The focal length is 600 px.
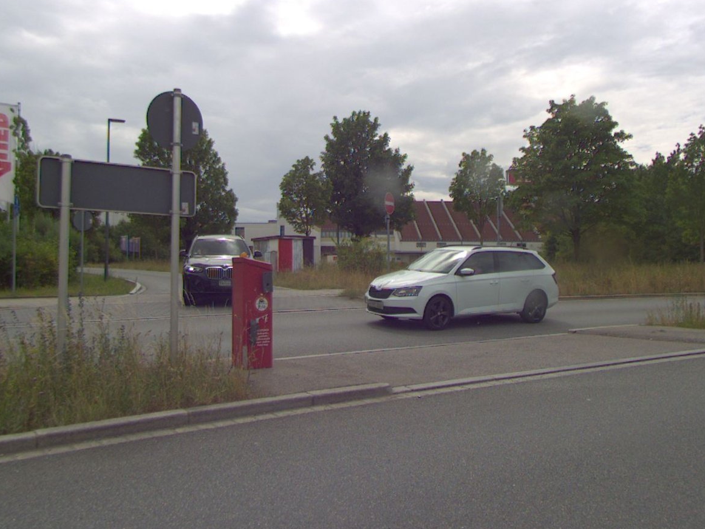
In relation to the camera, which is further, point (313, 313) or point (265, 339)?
point (313, 313)

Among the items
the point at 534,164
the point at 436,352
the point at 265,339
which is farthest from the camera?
the point at 534,164

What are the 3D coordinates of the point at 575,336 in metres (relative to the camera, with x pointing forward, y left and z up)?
(9.51, -3.45, -1.06)

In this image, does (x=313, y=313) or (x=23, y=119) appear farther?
(x=23, y=119)

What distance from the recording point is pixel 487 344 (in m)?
8.75

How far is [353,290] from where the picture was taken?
54.3ft

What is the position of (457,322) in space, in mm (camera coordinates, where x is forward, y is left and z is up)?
(11277, -1943, -1025)

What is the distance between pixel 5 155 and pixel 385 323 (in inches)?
787

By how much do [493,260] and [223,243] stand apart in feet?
23.6

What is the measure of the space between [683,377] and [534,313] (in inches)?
247

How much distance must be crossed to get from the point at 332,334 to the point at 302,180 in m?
30.7

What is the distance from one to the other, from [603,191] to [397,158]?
594 inches

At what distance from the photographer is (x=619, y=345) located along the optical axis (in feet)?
28.0

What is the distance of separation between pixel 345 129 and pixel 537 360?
128 feet

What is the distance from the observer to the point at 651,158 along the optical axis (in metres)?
55.6

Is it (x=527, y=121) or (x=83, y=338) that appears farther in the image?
(x=527, y=121)

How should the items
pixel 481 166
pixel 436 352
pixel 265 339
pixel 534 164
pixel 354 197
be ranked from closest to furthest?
pixel 265 339, pixel 436 352, pixel 481 166, pixel 534 164, pixel 354 197

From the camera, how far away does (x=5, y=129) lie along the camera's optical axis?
23372mm

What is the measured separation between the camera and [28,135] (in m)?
21.1

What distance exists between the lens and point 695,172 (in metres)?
33.3

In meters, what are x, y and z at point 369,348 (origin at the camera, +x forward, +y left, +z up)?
(8.33, -0.22, -1.12)

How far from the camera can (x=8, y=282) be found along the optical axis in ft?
52.8

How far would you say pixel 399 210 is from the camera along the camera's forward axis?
1797 inches
